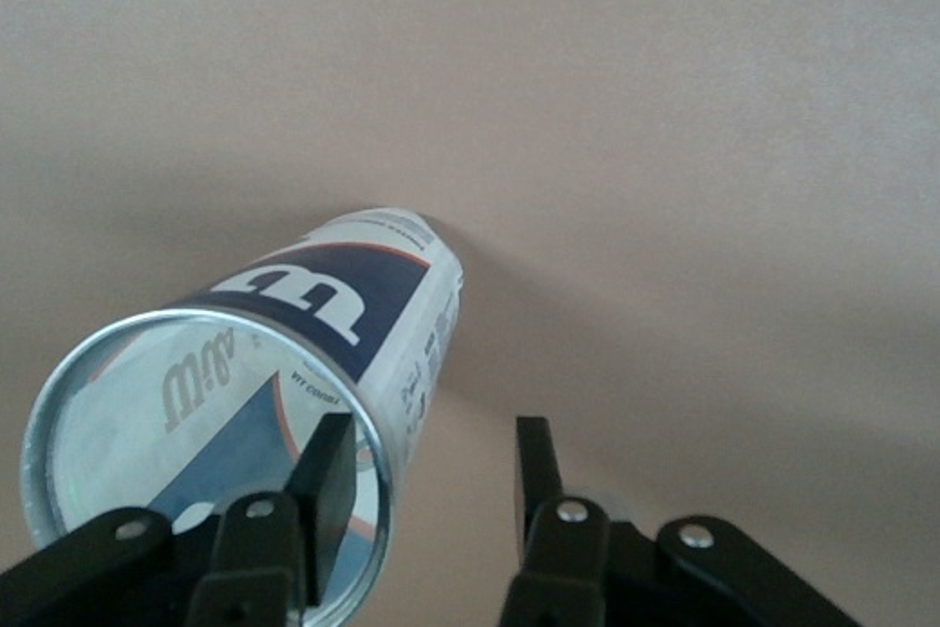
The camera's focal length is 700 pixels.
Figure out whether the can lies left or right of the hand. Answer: left
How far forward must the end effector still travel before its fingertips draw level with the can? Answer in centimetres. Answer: roughly 2.8 centimetres
